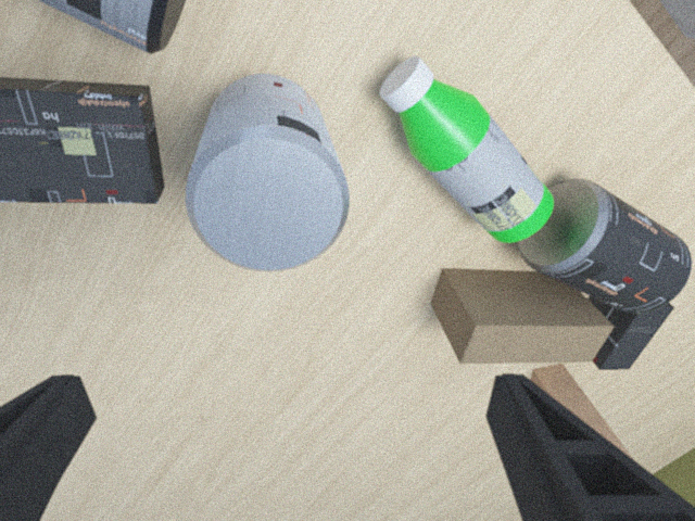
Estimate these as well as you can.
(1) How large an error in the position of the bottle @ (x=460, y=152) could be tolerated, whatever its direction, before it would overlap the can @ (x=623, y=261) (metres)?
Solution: 0.015 m
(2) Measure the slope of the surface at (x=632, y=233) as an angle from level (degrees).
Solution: 39°
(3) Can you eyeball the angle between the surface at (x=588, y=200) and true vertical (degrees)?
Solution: 0°
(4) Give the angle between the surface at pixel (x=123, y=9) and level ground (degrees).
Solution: 29°
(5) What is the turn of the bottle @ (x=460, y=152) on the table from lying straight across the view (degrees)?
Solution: 45°
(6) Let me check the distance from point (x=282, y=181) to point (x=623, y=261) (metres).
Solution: 0.248 m
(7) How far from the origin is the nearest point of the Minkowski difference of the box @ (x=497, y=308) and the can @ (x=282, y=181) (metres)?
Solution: 0.146 m
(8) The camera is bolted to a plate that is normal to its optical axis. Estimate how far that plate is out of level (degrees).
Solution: 36°
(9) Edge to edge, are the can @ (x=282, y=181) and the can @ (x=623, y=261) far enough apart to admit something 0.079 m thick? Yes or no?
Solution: yes
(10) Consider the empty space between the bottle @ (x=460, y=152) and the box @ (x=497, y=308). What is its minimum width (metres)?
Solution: 0.047 m
